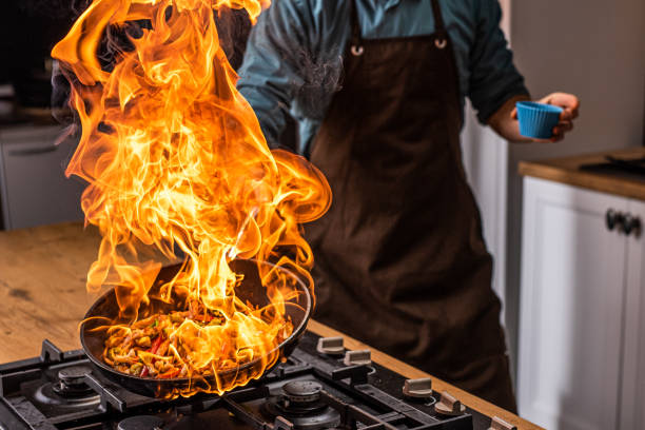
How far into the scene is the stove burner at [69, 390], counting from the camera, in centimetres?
approx. 148.8 centimetres
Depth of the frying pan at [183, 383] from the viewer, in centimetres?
approx. 136.0 centimetres
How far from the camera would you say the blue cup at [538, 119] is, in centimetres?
approx. 200.1 centimetres
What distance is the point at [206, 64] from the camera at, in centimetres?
approx. 156.0 centimetres
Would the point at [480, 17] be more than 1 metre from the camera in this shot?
yes
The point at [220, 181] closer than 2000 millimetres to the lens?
yes
